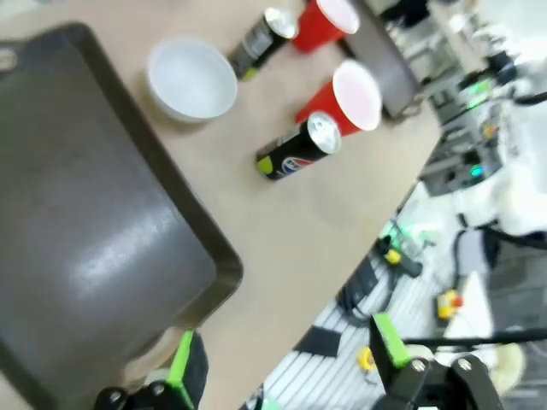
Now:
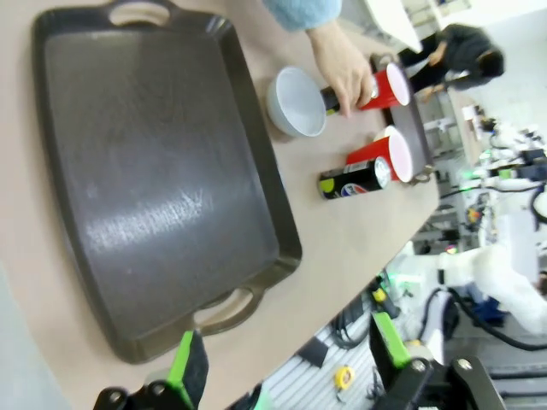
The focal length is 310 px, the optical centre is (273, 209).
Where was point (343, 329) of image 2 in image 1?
[354, 308]
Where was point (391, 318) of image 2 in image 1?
[414, 275]
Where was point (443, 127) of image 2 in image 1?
[433, 45]
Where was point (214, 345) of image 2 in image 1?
hidden
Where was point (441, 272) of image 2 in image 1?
[459, 214]
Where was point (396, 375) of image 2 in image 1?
on the gripper
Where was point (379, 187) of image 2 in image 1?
[324, 153]
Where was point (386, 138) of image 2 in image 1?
[330, 83]
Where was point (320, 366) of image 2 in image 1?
[335, 356]
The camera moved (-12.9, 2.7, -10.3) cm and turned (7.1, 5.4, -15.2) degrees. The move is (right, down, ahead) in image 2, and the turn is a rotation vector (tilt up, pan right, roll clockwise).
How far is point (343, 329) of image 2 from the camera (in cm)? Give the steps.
In image 1: (354, 308)
Lens distortion: too large to triangulate
Depth by eye ≈ 75.5 cm
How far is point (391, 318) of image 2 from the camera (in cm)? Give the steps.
In image 1: (414, 275)
Lens distortion: too large to triangulate
Depth by eye ≈ 89.2 cm
